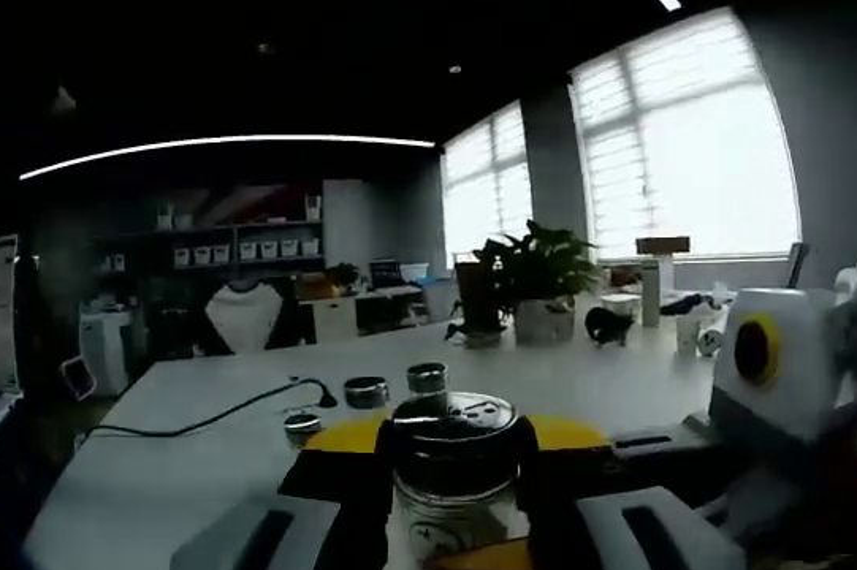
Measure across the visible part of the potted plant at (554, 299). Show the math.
Physical size ~ 33.2 cm
Opposite edges: (526, 234), (570, 336)
Apparent size = sqrt((570 - 526)**2 + (336 - 234)**2) = 111 px
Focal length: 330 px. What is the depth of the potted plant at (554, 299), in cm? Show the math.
Distance from the camera = focal length * physical size / apparent size = 330 * 33.2 / 111 = 98.7 cm
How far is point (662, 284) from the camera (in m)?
1.503
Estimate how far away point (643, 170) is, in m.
2.114
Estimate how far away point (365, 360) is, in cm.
89.2
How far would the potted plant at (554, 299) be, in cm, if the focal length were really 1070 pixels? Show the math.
Distance from the camera = focal length * physical size / apparent size = 1070 * 33.2 / 111 = 320.0 cm
